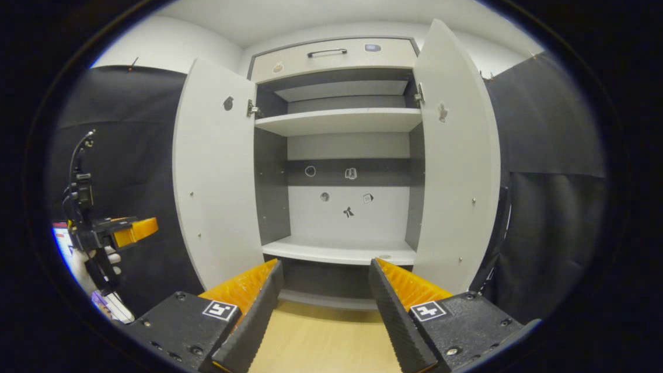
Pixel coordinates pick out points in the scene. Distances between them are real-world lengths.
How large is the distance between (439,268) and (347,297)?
1.774 ft

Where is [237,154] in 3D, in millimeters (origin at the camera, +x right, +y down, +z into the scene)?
(-247, -103, 466)

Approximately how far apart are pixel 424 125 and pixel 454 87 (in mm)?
209

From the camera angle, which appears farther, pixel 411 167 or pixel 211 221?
pixel 411 167

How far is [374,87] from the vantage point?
0.600 meters

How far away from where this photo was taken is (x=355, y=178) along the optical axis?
832 millimetres

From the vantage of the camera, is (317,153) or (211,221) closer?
(211,221)

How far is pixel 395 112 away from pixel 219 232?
550 millimetres

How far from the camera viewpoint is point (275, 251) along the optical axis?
2.053 feet

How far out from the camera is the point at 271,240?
2.346 ft

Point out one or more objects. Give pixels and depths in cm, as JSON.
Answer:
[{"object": "shoe cabinet", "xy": [337, 151], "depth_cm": 82.2}]

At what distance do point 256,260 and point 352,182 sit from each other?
20.96 inches

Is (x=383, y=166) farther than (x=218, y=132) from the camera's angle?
Yes

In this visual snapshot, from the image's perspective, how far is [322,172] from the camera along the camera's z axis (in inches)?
33.67

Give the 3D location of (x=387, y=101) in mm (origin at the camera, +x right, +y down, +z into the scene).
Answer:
(230, -395, 696)

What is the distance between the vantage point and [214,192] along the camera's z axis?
0.388m

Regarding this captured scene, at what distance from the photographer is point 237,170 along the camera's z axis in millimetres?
472

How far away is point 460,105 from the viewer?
201mm
